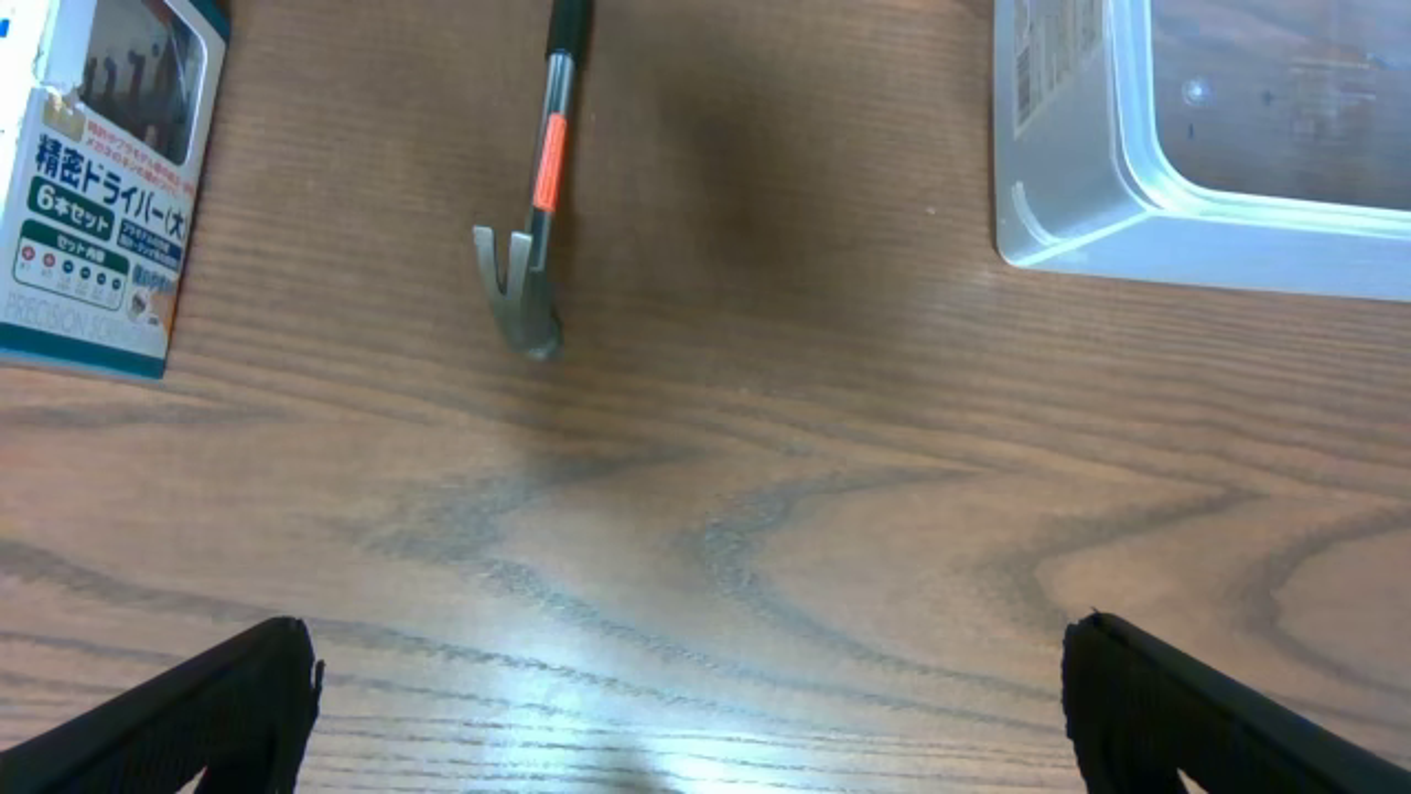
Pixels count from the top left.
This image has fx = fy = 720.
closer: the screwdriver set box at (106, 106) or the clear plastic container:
the screwdriver set box
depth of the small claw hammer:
8 in
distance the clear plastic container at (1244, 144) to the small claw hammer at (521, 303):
12 in
